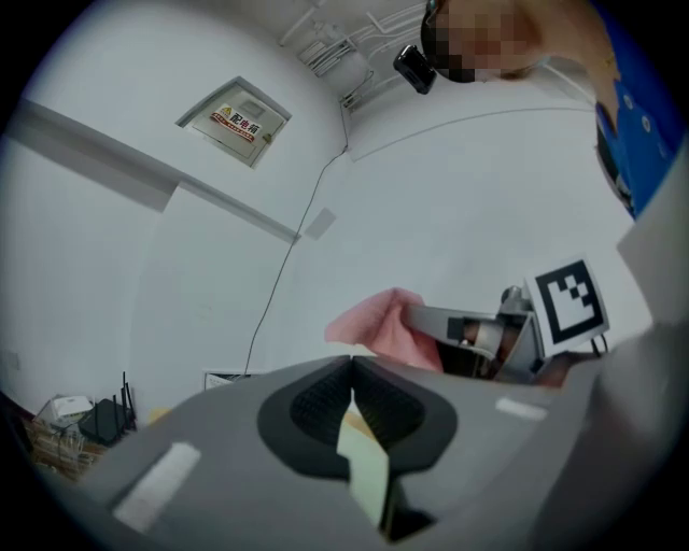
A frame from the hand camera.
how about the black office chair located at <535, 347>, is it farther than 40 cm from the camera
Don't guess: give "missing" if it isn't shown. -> missing
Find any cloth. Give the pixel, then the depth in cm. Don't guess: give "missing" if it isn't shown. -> <375, 324>, 17.7 cm
